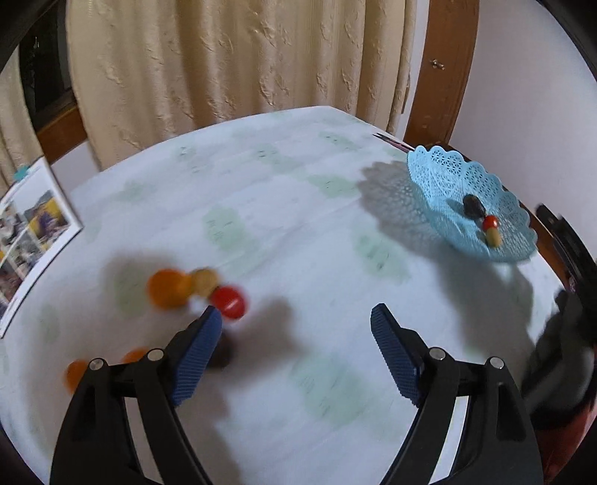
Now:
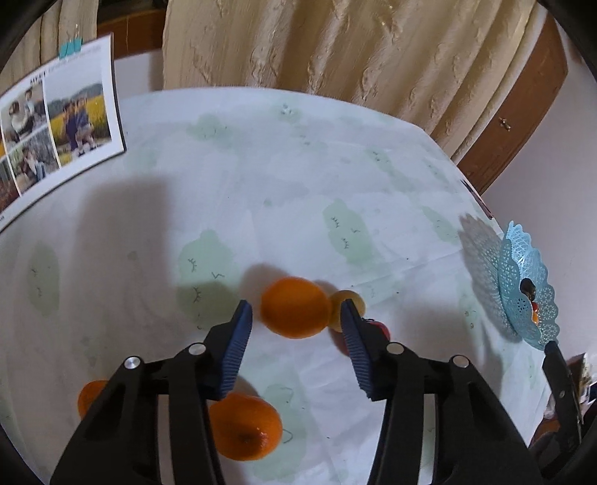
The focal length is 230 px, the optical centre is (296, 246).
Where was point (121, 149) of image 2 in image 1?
[80, 227]
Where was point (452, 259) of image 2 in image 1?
[345, 211]
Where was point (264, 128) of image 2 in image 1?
[166, 174]
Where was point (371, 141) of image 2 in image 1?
[259, 143]
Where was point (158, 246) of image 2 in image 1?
[105, 279]
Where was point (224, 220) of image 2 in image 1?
[138, 250]
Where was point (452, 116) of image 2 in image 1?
[371, 80]
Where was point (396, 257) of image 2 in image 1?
[267, 230]
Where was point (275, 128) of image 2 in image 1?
[175, 170]
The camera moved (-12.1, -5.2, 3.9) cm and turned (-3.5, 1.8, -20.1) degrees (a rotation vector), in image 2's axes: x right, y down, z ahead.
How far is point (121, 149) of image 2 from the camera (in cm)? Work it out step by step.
Same point in image 1: (80, 227)
Lens distortion: too large to triangulate
Depth ≈ 18.0 cm
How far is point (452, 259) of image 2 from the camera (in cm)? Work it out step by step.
Same point in image 1: (345, 211)
Lens distortion: too large to triangulate
Depth ≈ 22.4 cm
